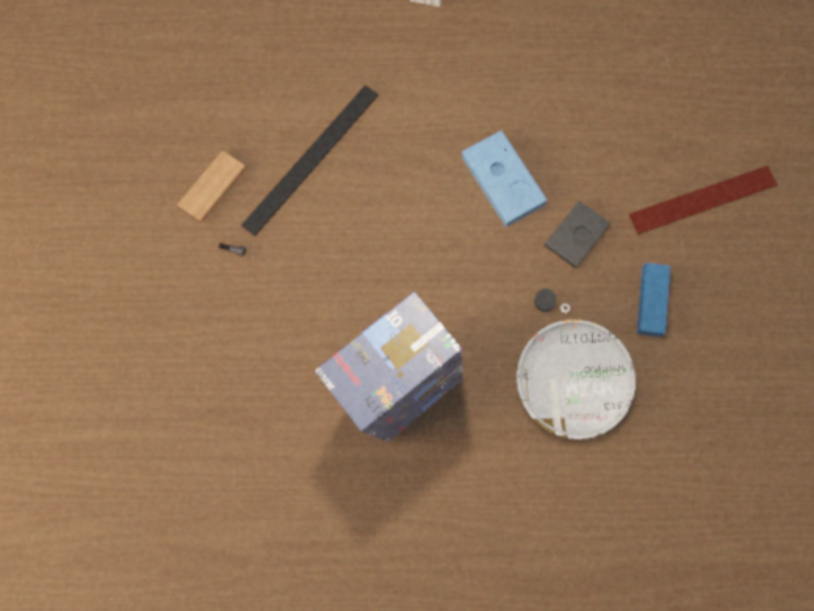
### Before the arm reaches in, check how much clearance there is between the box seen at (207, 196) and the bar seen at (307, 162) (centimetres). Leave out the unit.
4

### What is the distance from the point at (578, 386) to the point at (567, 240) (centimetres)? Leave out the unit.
18

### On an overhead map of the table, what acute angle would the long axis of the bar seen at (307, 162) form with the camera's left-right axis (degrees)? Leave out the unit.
52

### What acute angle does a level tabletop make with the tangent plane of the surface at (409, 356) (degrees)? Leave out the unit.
0

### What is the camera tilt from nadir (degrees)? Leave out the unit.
13

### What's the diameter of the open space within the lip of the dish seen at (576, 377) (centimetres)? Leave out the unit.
13

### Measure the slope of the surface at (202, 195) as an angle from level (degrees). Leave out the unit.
0

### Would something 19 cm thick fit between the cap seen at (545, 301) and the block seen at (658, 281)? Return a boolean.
false

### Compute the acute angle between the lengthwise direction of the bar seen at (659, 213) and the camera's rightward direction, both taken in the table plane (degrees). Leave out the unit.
19

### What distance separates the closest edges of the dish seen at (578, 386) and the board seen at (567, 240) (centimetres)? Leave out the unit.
7

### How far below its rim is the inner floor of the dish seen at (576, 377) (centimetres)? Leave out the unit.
2

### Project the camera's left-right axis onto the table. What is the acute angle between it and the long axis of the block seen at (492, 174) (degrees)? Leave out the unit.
61

